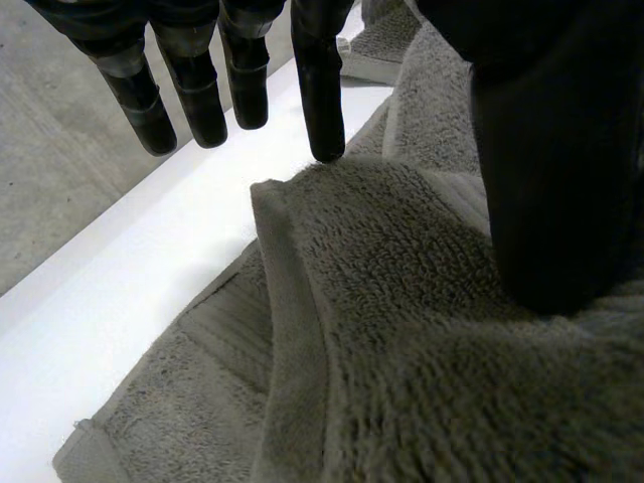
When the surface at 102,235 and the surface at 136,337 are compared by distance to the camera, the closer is the surface at 136,337.
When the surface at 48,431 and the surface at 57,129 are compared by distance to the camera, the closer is the surface at 48,431.
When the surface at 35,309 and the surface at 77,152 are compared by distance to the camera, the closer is the surface at 35,309.
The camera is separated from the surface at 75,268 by 41 centimetres.
